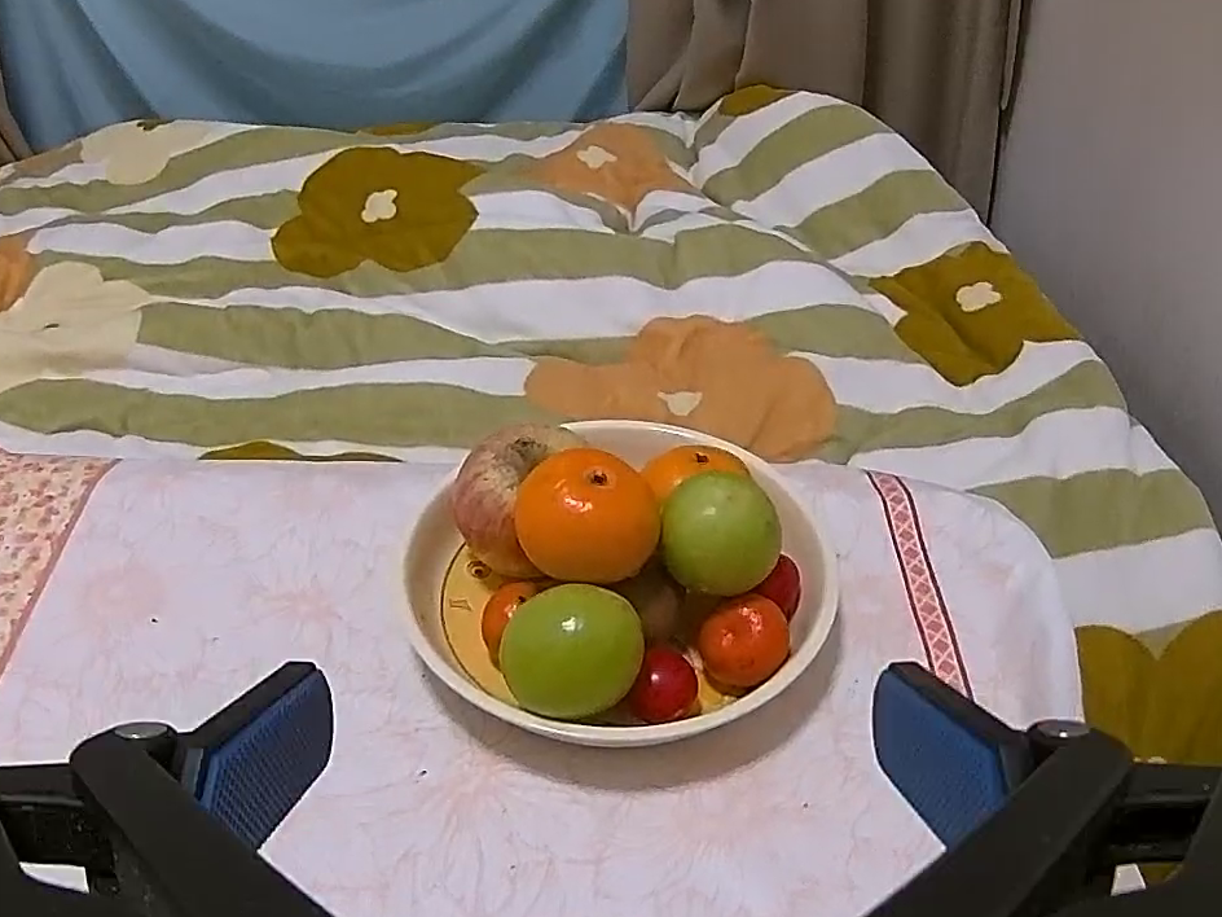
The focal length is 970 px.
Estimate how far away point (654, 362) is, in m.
0.927
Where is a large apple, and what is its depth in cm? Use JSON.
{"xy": [484, 488], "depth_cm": 42.4}
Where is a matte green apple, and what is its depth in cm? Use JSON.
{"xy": [570, 658], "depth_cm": 35.9}
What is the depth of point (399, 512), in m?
0.503
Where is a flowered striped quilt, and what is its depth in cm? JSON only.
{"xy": [757, 272], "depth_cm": 99.4}
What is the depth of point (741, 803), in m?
0.370
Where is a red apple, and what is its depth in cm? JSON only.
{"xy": [663, 693], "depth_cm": 38.0}
